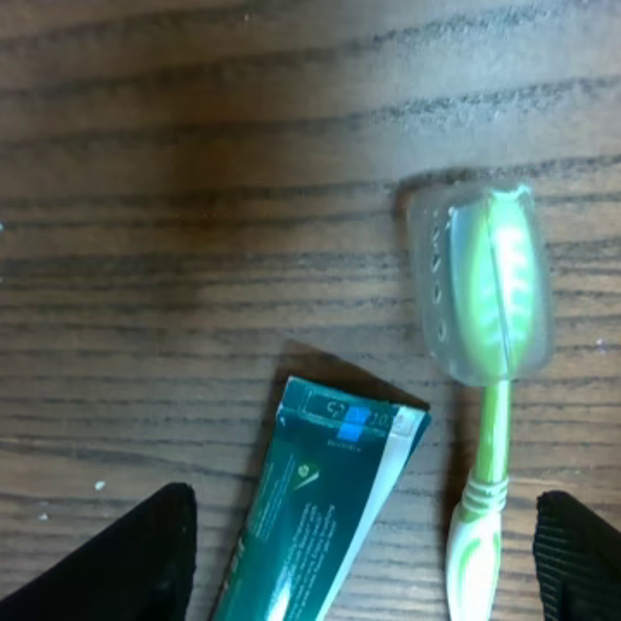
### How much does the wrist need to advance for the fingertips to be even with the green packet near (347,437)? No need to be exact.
Approx. 1 inch.

